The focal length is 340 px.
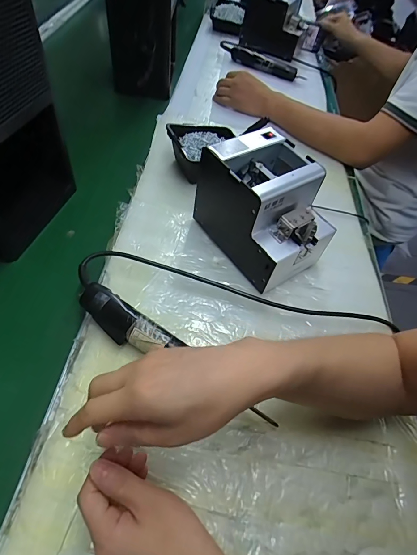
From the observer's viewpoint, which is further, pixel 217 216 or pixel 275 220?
pixel 217 216

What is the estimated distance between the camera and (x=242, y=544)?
1.058ft

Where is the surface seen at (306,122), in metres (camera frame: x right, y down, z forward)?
(0.222, -0.353, 0.765)

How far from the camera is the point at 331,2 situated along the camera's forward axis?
4.650 feet

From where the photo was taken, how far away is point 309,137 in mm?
795

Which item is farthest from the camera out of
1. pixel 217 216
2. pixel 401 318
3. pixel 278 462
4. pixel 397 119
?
pixel 401 318

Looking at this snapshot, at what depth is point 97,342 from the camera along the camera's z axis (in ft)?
1.380

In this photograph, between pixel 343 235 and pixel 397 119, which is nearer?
pixel 343 235

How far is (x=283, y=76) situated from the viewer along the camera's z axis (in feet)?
3.156

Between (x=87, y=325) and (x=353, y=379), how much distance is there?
324 mm

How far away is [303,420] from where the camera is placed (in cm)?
39.4

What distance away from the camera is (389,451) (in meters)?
0.394

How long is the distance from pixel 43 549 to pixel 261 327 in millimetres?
326

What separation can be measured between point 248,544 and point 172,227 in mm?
426

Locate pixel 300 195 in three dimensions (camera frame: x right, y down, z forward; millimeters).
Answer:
(127, -112, 463)

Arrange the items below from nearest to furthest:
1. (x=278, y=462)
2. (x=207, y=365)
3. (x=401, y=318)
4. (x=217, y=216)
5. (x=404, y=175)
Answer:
(x=207, y=365), (x=278, y=462), (x=217, y=216), (x=404, y=175), (x=401, y=318)

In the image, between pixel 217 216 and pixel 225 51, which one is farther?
pixel 225 51

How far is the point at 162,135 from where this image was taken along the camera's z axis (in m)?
0.678

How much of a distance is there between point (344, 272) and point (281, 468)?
1.039ft

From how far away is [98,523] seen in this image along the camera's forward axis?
0.858 feet

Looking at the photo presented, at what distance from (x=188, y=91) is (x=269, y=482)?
0.837 m

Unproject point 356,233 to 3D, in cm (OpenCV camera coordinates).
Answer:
(26.9, -8.0, 61.2)

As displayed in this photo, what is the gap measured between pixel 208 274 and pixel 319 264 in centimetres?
18.4
